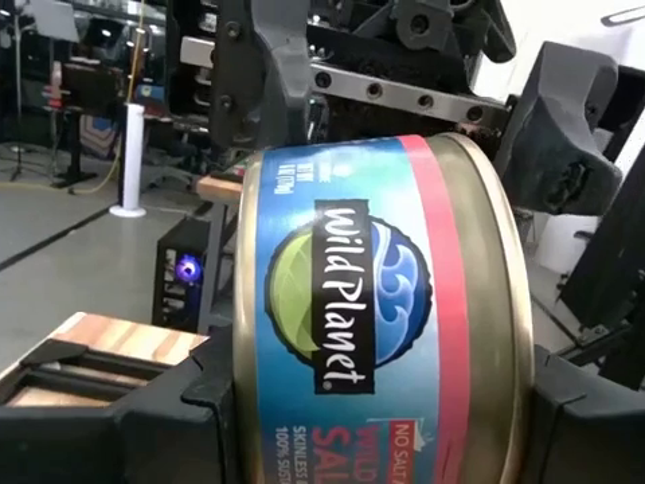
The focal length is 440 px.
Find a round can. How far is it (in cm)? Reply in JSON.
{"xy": [383, 371], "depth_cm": 7.2}
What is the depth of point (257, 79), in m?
0.15
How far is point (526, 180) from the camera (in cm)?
15.0
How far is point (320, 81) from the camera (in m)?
0.17
